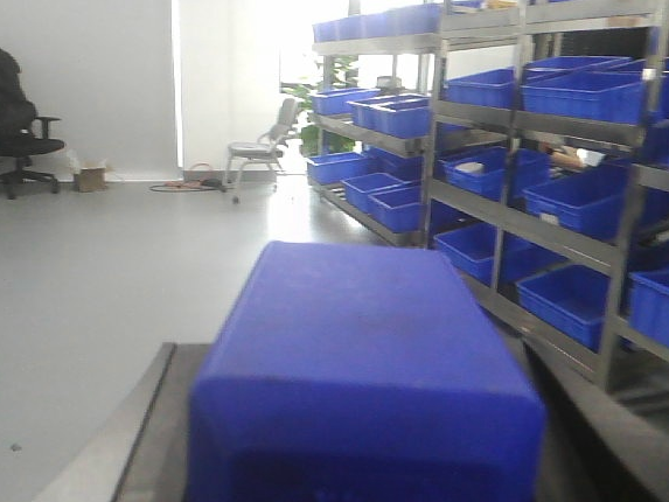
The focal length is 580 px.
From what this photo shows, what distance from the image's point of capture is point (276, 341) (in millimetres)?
78

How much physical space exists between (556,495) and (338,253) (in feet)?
0.17

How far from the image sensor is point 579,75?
219.4 cm

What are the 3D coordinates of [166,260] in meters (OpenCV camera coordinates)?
(-0.953, 0.055, 3.287)

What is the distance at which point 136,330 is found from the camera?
2450mm

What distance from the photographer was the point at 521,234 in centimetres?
229.9

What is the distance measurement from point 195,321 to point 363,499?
2.57m

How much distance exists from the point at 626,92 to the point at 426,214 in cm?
126.9

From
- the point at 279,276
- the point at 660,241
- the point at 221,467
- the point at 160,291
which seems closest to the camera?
the point at 221,467

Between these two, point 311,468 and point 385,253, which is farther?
point 385,253

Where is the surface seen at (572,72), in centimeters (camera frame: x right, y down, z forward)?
(93.5, -70.0, 221.5)

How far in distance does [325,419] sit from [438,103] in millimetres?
2896

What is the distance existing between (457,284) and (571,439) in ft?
0.10

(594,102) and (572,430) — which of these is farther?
(594,102)

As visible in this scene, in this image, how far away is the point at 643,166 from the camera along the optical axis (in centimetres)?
174.0

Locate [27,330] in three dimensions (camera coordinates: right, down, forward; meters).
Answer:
(-1.244, 0.322, 2.389)

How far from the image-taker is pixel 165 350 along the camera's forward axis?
4.16 inches

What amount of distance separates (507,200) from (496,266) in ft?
1.00

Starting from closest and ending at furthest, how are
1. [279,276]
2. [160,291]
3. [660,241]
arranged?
[279,276] < [660,241] < [160,291]

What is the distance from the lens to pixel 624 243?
5.937 ft

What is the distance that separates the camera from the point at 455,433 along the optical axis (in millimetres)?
69

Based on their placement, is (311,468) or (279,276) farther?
(279,276)

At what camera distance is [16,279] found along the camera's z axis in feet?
9.52
